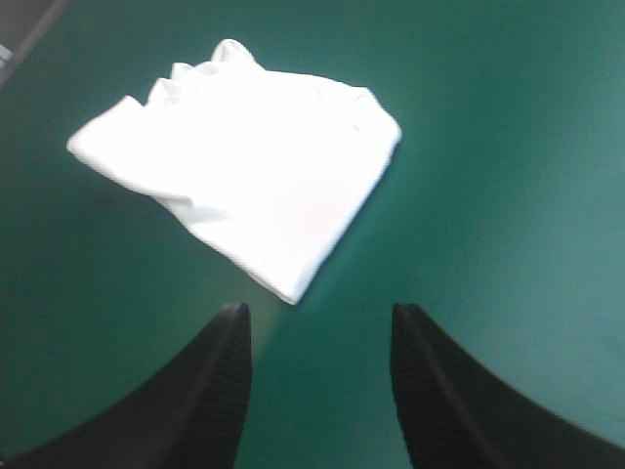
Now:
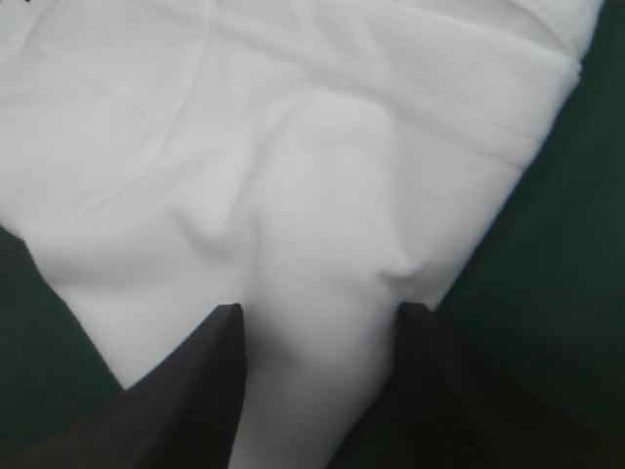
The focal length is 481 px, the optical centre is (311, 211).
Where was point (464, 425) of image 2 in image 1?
on the gripper
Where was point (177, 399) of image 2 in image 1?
on the gripper
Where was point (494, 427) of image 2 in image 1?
on the gripper
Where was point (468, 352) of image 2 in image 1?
on the gripper
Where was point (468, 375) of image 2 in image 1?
on the gripper
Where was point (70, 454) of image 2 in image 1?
on the gripper
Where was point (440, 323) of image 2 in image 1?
on the gripper
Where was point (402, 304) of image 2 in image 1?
on the gripper
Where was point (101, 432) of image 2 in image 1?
on the gripper
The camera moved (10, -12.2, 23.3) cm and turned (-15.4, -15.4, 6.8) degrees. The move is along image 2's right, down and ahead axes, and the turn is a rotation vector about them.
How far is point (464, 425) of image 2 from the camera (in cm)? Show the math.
Match in image 1: it moves with the camera, so can't triangulate
Estimated depth ≈ 7.3 cm
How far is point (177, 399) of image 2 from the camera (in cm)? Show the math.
Match in image 1: it moves with the camera, so can't triangulate
Estimated depth ≈ 7.8 cm
